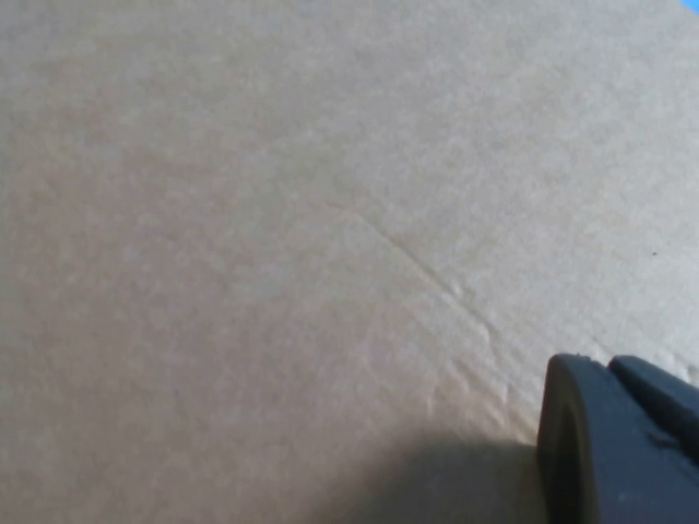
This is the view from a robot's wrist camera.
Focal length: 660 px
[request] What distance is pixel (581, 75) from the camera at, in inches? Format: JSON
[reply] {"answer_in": 8}
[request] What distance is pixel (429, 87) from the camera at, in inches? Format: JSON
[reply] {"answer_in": 7}
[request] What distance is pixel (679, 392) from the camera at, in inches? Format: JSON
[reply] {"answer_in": 4}
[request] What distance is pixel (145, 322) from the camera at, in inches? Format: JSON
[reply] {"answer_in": 5}
